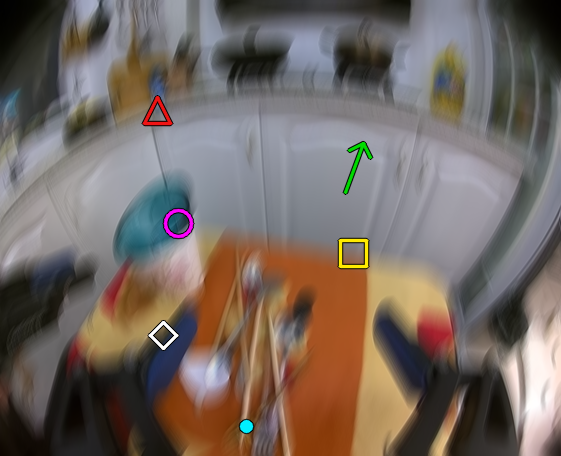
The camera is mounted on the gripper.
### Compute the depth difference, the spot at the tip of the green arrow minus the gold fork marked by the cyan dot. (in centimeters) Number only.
34.0

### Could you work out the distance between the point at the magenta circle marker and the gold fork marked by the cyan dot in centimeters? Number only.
27.8

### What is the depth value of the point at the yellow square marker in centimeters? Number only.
79.4

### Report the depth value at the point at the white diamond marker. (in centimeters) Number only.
7.9

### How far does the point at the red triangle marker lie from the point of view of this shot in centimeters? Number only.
55.9

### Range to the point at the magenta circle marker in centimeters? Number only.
28.7

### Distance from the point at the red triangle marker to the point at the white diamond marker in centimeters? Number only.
82.1

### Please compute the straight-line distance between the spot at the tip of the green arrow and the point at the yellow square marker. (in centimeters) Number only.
41.9

